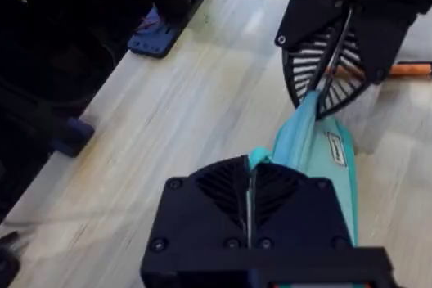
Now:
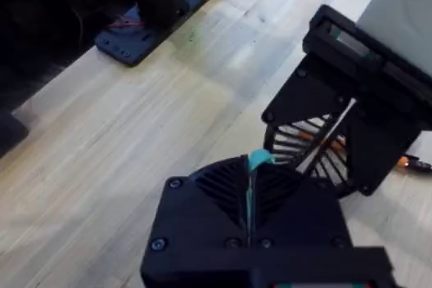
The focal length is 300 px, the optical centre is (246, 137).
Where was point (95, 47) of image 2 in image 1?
[129, 51]
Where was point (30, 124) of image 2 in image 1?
[94, 124]
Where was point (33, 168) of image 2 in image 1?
[105, 156]
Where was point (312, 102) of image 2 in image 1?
[314, 14]
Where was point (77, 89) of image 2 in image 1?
[123, 87]
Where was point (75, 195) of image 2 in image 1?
[142, 168]
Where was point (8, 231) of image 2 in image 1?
[98, 206]
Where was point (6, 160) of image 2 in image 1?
[83, 154]
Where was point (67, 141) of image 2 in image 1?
[126, 129]
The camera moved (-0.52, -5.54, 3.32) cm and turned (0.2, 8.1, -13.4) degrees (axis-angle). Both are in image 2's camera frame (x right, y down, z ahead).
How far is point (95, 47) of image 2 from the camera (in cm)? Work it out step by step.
In image 1: (129, 51)
Lens distortion: small
Corrected for the turn = (129, 51) rotated by (-0.2, -8.1, 13.4) degrees = (103, 15)
Disparity in y = 15 - 47 = -32 px
Pixels from centre = 15 - 137 = -122 px
Depth = (focal length * move down - pixels from centre * move ahead) / disparity = (300 * (-5.54) - (-122) * 3.32) / (-32) = (-1662 - (-405.04)) / (-32) = -1256.96 / (-32) = 39.3 cm
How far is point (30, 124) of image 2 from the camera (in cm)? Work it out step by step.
In image 1: (94, 124)
Lens distortion: small
Corrected for the turn = (94, 124) rotated by (-0.2, -8.1, 13.4) degrees = (45, 81)
Disparity in y = 81 - 124 = -43 px
Pixels from centre = 81 - 137 = -56 px
Depth = (focal length * move down - pixels from centre * move ahead) / disparity = (300 * (-5.54) - (-56) * 3.32) / (-43) = (-1662 - (-185.92)) / (-43) = -1476.08 / (-43) = 34.3 cm
